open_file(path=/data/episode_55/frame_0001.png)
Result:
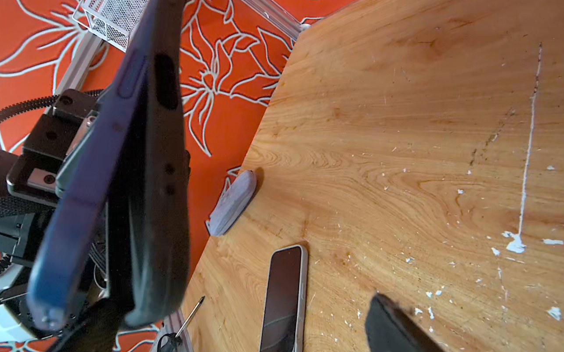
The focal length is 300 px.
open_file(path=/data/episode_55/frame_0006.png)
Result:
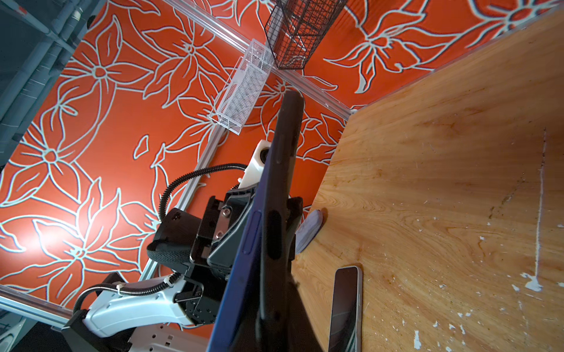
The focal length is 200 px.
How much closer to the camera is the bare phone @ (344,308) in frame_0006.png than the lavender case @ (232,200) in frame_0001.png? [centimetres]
23.4 centimeters
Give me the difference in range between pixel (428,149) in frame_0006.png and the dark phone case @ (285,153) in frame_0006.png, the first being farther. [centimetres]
approx. 28.5 centimeters
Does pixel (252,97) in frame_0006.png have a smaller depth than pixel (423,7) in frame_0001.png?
no
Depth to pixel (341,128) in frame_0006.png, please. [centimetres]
approx. 83.6 centimeters
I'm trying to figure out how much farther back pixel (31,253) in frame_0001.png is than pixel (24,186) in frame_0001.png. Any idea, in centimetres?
approx. 7.5 centimeters
